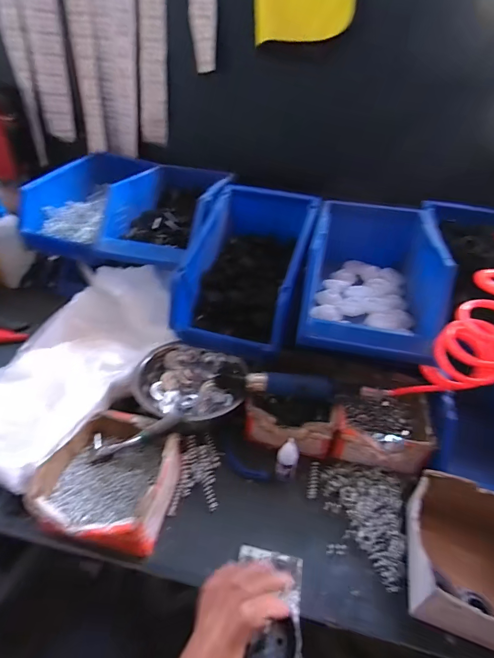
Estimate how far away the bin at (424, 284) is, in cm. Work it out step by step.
Edge pixels: (391, 207), (368, 356)
Real size ≈ 26.8 cm
Size in the image = √((391 − 368)² + (356 − 207)²) = 151 px
Focal length ≈ 350 px
Distance from the camera = focal length × real size / size in the image = 350 × 26.8 / 151 = 62.1 cm
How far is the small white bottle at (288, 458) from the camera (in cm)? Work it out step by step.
Edge pixels: (291, 438), (282, 479)
Real size ≈ 6.2 cm
Size in the image = √((291 − 282)² + (479 − 438)²) = 42 px
Distance from the camera = focal length × real size / size in the image = 350 × 6.2 / 42 = 51.7 cm
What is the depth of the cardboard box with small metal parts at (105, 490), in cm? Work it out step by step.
Edge pixels: (32, 476), (163, 523)
Real size ≈ 18.5 cm
Size in the image = √((163 − 32)² + (523 − 476)²) = 139 px
Distance from the camera = focal length × real size / size in the image = 350 × 18.5 / 139 = 46.6 cm
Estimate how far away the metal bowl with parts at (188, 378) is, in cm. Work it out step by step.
Edge pixels: (133, 374), (246, 374)
Real size ≈ 19.4 cm
Size in the image = 246 − 133 = 113 px
Distance from the camera = focal length × real size / size in the image = 350 × 19.4 / 113 = 60.1 cm
